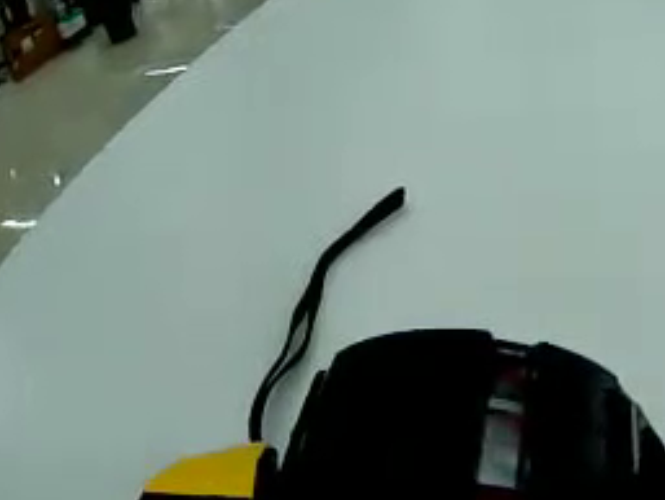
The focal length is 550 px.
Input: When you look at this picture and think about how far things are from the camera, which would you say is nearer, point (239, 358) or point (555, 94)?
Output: Point (239, 358) is closer to the camera.
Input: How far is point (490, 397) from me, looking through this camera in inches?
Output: Point (490, 397) sits about 3.4 inches away.
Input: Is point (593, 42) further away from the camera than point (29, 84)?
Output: no
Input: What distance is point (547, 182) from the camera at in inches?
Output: It's roughly 9.8 inches from the lens.
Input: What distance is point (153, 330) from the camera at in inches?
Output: Its depth is about 9.7 inches.
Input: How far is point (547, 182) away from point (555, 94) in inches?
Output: 3.7 inches
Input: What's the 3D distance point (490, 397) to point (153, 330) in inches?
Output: The distance is about 7.6 inches.
